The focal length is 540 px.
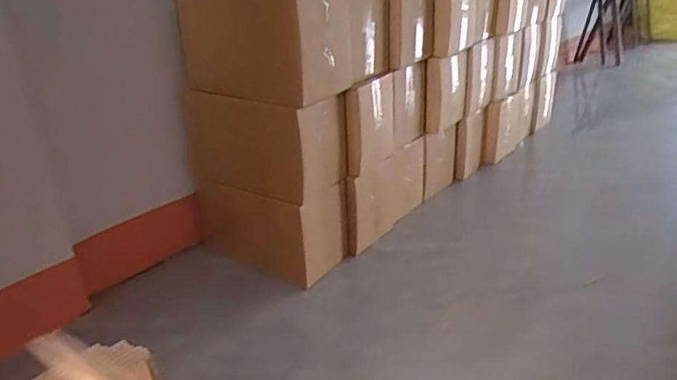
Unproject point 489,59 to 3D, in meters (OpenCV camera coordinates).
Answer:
(0.511, -0.442, 1.831)

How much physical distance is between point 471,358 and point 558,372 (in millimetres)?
170

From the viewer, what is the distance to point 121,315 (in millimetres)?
1328

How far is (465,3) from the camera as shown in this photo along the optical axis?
5.263ft

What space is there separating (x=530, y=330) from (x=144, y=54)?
117.4 centimetres

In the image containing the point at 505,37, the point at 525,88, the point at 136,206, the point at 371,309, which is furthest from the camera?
the point at 525,88

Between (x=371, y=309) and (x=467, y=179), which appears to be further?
(x=467, y=179)

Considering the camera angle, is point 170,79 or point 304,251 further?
point 170,79

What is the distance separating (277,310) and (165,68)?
2.369ft

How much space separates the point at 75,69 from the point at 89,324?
0.592m

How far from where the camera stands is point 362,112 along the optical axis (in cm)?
137.8

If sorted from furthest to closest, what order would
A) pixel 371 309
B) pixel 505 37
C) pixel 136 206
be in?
pixel 505 37 > pixel 136 206 > pixel 371 309

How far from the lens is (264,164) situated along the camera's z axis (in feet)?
4.382

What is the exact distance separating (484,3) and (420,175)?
574 millimetres

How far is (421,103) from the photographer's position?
5.329 ft

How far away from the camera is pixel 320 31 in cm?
118.1

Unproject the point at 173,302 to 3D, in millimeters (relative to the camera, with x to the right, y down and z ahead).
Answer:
(-424, 288, 1394)

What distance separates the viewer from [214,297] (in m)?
1.415

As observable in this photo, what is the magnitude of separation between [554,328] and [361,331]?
478 millimetres

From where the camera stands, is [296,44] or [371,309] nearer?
[296,44]

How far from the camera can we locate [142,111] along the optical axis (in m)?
1.429

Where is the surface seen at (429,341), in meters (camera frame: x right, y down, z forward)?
(0.202, 0.335, 1.202)

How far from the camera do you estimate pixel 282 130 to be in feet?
4.232
